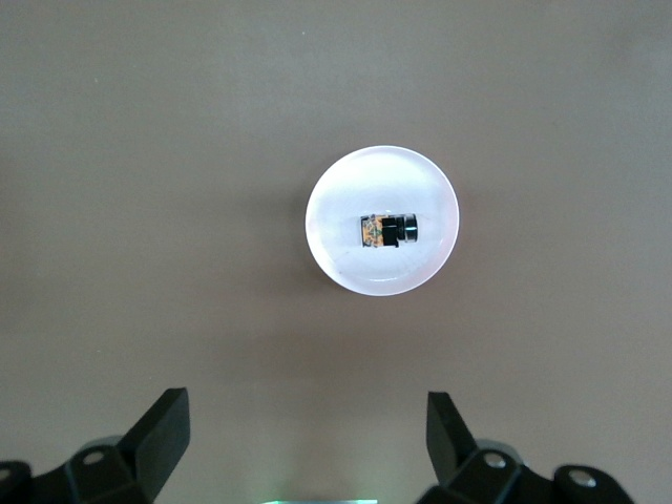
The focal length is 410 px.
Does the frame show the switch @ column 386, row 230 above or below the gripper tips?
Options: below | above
above

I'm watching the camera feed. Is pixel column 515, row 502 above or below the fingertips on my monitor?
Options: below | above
below

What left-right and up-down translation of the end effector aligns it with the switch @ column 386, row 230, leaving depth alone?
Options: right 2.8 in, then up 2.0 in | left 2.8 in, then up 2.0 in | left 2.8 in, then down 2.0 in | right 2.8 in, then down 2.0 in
right 2.8 in, then up 2.0 in

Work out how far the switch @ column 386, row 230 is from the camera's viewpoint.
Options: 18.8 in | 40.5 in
18.8 in

